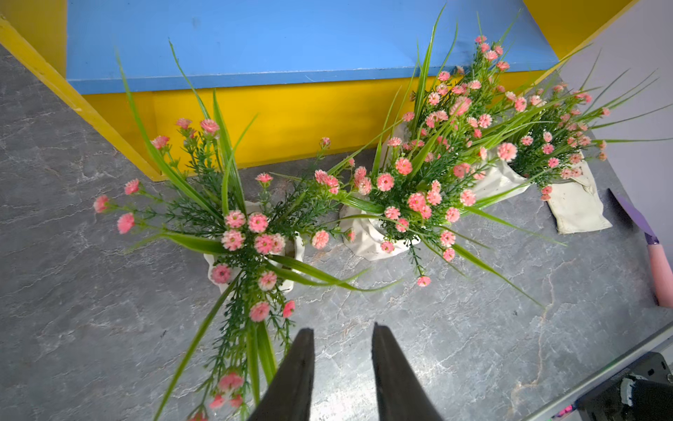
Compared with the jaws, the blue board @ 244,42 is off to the left.
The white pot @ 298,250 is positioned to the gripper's left.
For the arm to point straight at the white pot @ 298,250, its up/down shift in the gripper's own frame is 1.7 inches down.
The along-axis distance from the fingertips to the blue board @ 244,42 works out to 6.5 inches.
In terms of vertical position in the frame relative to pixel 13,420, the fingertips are further up.
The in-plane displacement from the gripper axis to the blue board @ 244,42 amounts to 3.0 inches left and 4.4 inches up.
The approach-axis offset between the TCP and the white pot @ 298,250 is 4.5 inches.
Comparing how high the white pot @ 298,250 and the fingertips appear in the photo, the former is higher.
